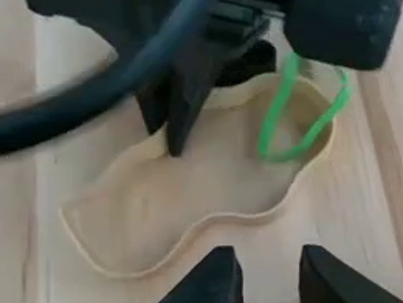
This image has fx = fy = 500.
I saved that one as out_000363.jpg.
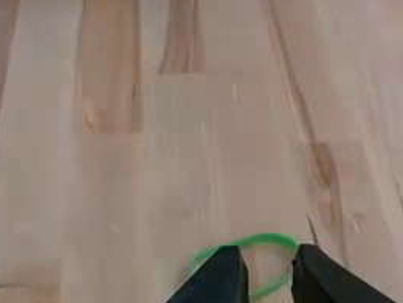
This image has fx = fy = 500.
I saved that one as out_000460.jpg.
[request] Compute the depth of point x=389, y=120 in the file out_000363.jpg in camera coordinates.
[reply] About 25.5 cm.
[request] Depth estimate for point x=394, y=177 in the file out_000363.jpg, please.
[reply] About 24.4 cm.
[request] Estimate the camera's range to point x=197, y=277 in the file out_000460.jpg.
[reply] About 8.7 cm.
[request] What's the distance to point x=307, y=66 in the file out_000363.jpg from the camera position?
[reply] About 27.4 cm.
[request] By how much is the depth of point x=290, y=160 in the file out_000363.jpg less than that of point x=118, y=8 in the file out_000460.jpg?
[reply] 12.4 cm.
